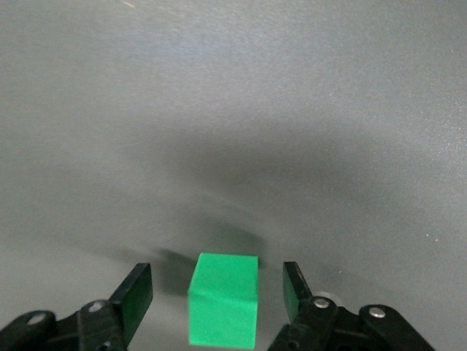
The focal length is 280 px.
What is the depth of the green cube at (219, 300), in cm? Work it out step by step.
Physical size ≈ 3.4 cm
Edge pixels: (188, 298), (257, 303)
Apparent size = √((257 − 188)² + (303 − 298)²) = 69 px
Depth = focal length × physical size / apparent size = 280 × 3.4 / 69 = 13.8 cm
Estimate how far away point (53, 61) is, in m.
0.139
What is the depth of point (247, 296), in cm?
13.3
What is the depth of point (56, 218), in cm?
16.5
